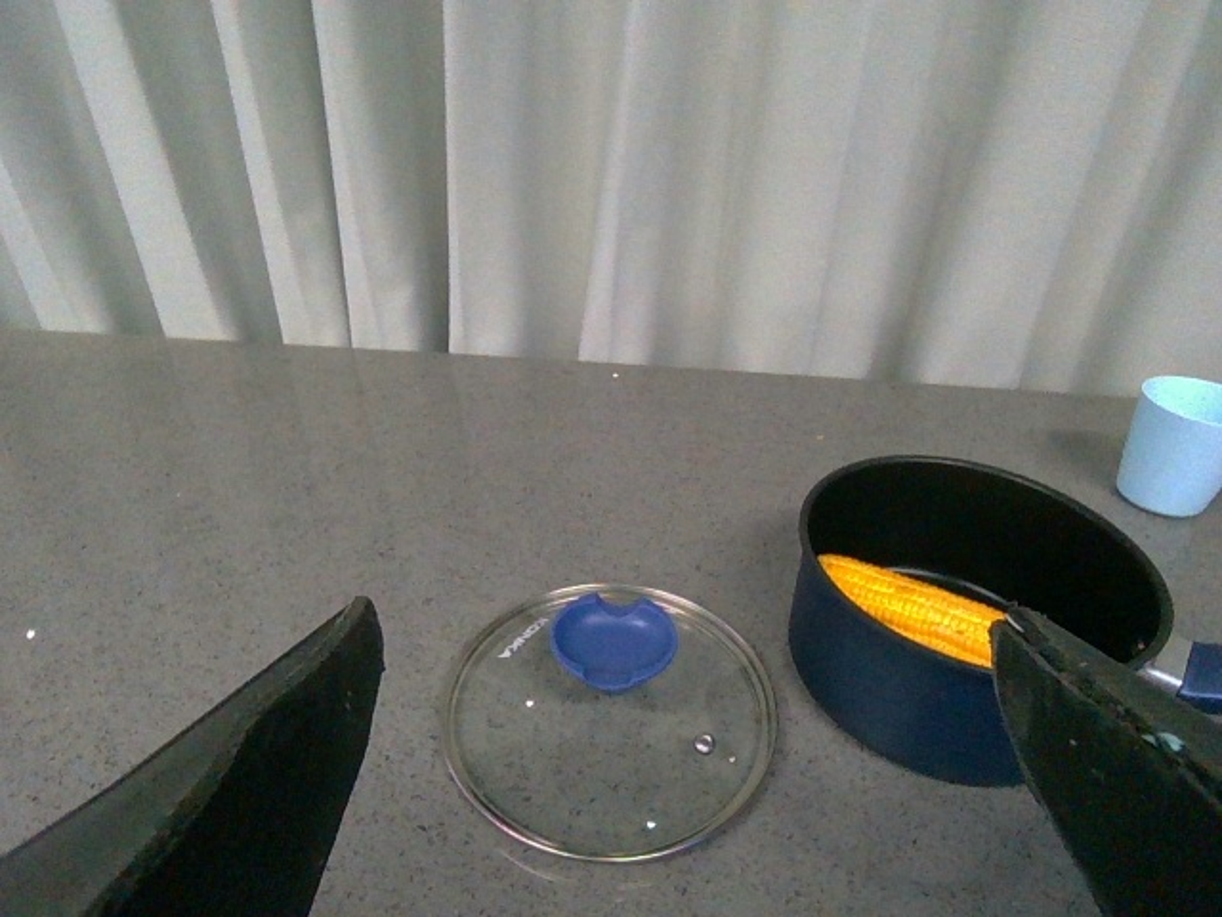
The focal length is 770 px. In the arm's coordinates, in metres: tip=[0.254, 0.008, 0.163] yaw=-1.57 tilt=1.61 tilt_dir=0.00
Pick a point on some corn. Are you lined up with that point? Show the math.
Corn: pixel (930, 616)
Where the gripper would land if it went straight down: below the image
Gap right in the image ≈ 0.152 m
Gap up in the image ≈ 0.208 m
Image right, in the arm's axes = (cos(yaw), sin(yaw)) = (cos(-1.57), sin(-1.57)) = (0.001, -1.000)
Image up, in the arm's axes = (-sin(yaw), cos(yaw)) = (1.000, 0.001)
Move = gap right × image right + gap up × image up = 0.152 × (0.001, -1.000) + 0.208 × (1.000, 0.001) = (0.208, -0.152) m
New position = tip + move = (0.254, 0.008) + (0.208, -0.152) = (0.462, -0.144) m
Distance to move = √(0.208² + (-0.152)²) = 0.258 m
Lined up (within 0.02 m)? 0.258 ≥ 0.02, so no
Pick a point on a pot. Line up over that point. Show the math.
Pot: pixel (986, 533)
Where the gripper would land if it went straight down: below the image
Gap right in the image ≈ 0.223 m
Gap up in the image ≈ 0.300 m
Image right, in the arm's axes = (cos(yaw), sin(yaw)) = (cos(-1.57), sin(-1.57)) = (0.001, -1.000)
Image up, in the arm's axes = (-sin(yaw), cos(yaw)) = (1.000, 0.001)
Move = gap right × image right + gap up × image up = 0.223 × (0.001, -1.000) + 0.300 × (1.000, 0.001) = (0.300, -0.223) m
New position = tip + move = (0.254, 0.008) + (0.300, -0.223) = (0.554, -0.215) m
Distance to move = √(0.300² + (-0.223)²) = 0.374 m
Already lined up (within 0.02 m)? 0.374 ≥ 0.02, so no
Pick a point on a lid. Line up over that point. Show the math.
Lid: pixel (613, 715)
Where the gripper would land if it went straight down: below the image
Gap right in the image ≈ 0.002 m
Gap up in the image ≈ 0.204 m
Image right, in the arm's axes = (cos(yaw), sin(yaw)) = (cos(-1.57), sin(-1.57)) = (0.001, -1.000)
Image up, in the arm's axes = (-sin(yaw), cos(yaw)) = (1.000, 0.001)
Move = gap right × image right + gap up × image up = 0.002 × (0.001, -1.000) + 0.204 × (1.000, 0.001) = (0.204, -0.002) m
New position = tip + move = (0.254, 0.008) + (0.204, -0.002) = (0.458, 0.006) m
Distance to move = √(0.204² + (-0.002)²) = 0.204 m
Already lined up (within 0.02 m)? 0.204 ≥ 0.02, so no
